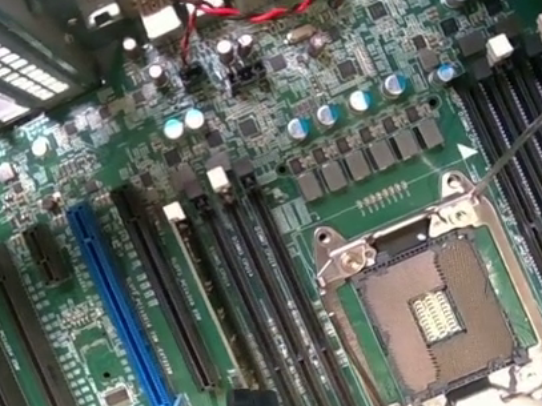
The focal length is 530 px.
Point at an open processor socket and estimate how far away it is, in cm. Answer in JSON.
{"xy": [440, 318], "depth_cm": 21.2}
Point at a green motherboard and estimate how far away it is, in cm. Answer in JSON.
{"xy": [373, 179], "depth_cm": 21.4}
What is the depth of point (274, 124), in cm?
21.6
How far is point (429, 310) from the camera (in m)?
0.213
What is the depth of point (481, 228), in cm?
21.0
